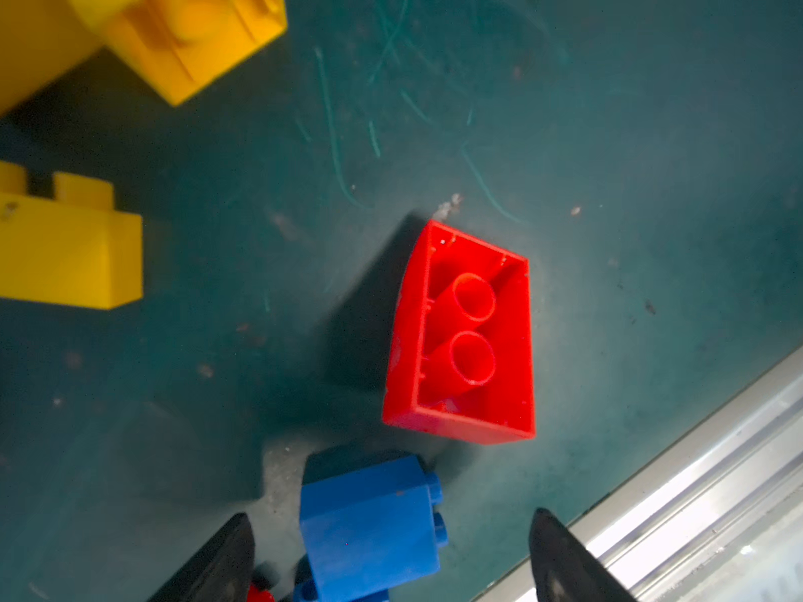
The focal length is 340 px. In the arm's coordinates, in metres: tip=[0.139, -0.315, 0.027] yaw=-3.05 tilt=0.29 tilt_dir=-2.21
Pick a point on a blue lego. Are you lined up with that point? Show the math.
Blue lego: pixel (371, 525)
Spot straight below the gripper: (383, 505)
Offset right in the image ≈ -0.004 m
Offset up in the image ≈ -0.006 m
Image right, in the arm's axes = (cos(yaw), sin(yaw)) = (cos(-3.05), sin(-3.05)) = (-0.996, -0.091)
Image up, in the arm's axes = (-sin(yaw), cos(yaw)) = (0.091, -0.996)
Move = offset right × image right + offset up × image up = -0.004 × (-0.996, -0.091) + (-0.006) × (0.091, -0.996) = (0.003, 0.006) m
Goal = tip + move = (0.139, -0.315) + (0.003, 0.006) = (0.142, -0.309) m
Distance to move = √(0.003² + 0.006²) = 0.007 m
Lined up (within 0.02 m)? 0.007 < 0.02, so yes
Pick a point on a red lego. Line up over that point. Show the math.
Red lego: pixel (461, 360)
Spot straight below the gripper: (383, 505)
Offset right in the image ≈ 0.020 m
Offset up in the image ≈ 0.042 m
Image right, in the arm's axes = (cos(yaw), sin(yaw)) = (cos(-3.05), sin(-3.05)) = (-0.996, -0.091)
Image up, in the arm's axes = (-sin(yaw), cos(yaw)) = (0.091, -0.996)
Move = offset right × image right + offset up × image up = 0.020 × (-0.996, -0.091) + 0.042 × (0.091, -0.996) = (-0.016, -0.044) m
Goal = tip + move = (0.139, -0.315) + (-0.016, -0.044) = (0.123, -0.359) m
Distance to move = √((-0.016)² + (-0.044)²) = 0.047 m
Lined up already (within 0.02 m)? 0.047 ≥ 0.02, so no
